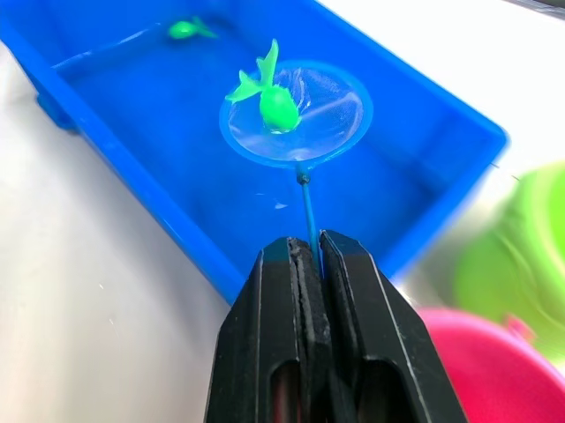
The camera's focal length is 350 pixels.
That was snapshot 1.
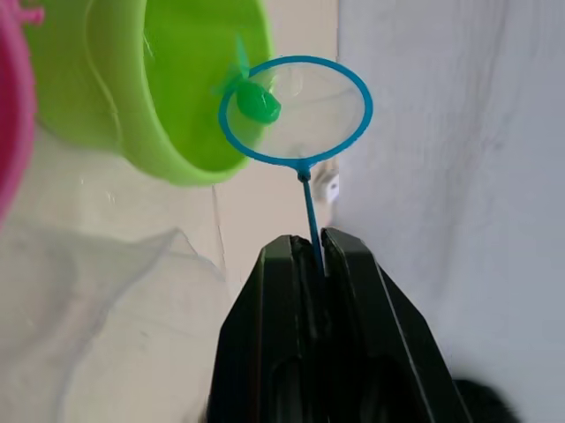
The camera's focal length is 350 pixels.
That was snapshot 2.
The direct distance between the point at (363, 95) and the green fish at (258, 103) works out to 2 inches.
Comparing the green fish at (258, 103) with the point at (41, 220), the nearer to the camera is the green fish at (258, 103).
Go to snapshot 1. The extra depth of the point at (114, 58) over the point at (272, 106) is 4 inches.
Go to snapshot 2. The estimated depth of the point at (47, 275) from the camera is 8 inches.
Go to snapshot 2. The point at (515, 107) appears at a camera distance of 21 inches.
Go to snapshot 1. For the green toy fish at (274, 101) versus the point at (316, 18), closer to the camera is the green toy fish at (274, 101).
